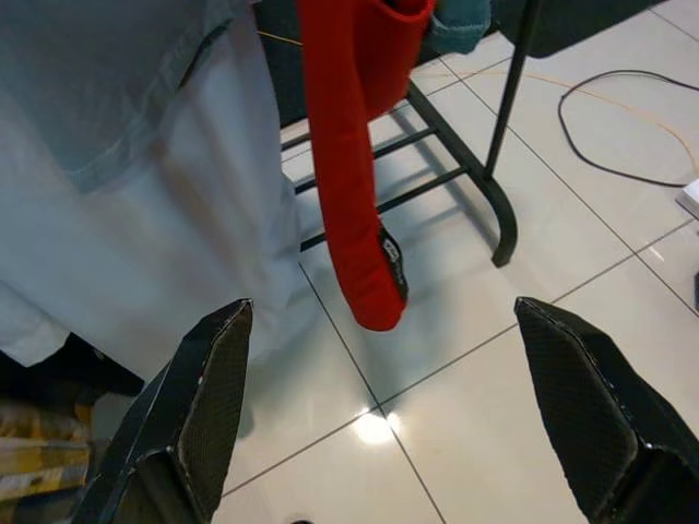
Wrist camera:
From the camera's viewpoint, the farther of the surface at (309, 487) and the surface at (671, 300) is the surface at (671, 300).
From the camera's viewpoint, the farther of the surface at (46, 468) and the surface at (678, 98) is the surface at (678, 98).
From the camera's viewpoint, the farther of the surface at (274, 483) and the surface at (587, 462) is the surface at (274, 483).
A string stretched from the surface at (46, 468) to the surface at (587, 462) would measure 80.3 cm.
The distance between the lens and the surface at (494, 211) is 82.5 cm.
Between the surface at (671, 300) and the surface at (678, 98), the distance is 50.6 cm.
